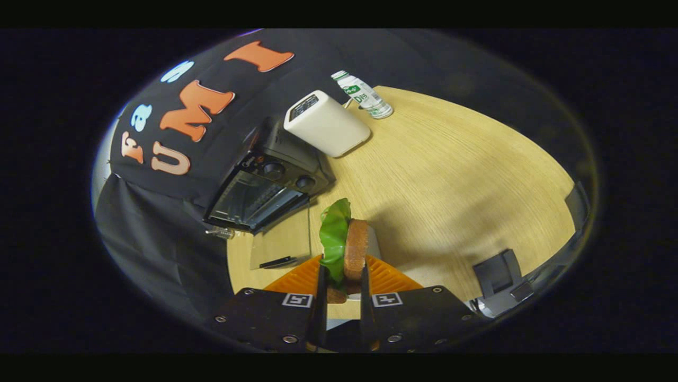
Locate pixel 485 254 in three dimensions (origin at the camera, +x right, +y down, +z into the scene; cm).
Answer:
(18.9, 8.6, 16.0)

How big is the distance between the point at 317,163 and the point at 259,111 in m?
0.44

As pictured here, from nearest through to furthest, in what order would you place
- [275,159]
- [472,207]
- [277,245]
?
[472,207] < [275,159] < [277,245]

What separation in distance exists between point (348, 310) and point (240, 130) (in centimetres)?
77.6

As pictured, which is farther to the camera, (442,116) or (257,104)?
(257,104)

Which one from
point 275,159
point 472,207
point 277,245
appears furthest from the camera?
point 277,245

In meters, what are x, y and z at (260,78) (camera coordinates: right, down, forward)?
(-0.291, -0.485, 0.415)

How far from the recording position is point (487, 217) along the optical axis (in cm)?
17.4

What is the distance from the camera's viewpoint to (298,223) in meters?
0.40

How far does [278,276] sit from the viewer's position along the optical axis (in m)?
0.38

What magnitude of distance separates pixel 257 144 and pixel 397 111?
1.028ft

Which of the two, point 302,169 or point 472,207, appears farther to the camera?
point 302,169

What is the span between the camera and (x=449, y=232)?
0.21 meters

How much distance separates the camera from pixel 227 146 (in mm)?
628

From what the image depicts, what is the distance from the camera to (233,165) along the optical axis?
0.26 metres

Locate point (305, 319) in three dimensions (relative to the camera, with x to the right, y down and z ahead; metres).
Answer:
(-0.016, 0.060, 0.056)

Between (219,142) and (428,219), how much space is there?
836mm

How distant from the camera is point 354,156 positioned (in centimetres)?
36.8

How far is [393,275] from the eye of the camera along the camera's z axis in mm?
102

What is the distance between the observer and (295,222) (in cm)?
41.2

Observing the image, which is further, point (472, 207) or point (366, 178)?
point (366, 178)

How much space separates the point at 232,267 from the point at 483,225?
3.015 feet

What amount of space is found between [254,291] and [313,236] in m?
0.28
